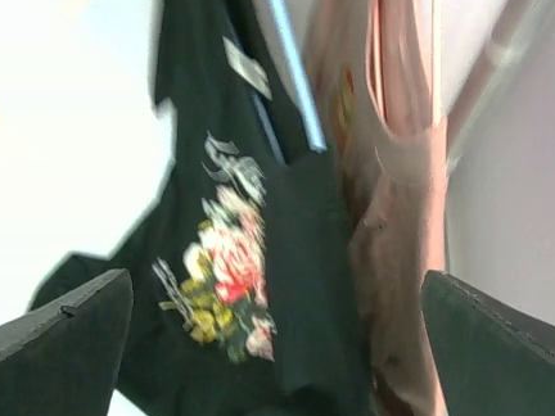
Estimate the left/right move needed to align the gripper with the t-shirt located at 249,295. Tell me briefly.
Roughly 3cm left for the t-shirt located at 249,295.

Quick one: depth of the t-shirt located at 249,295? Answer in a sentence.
It's roughly 55cm from the lens.

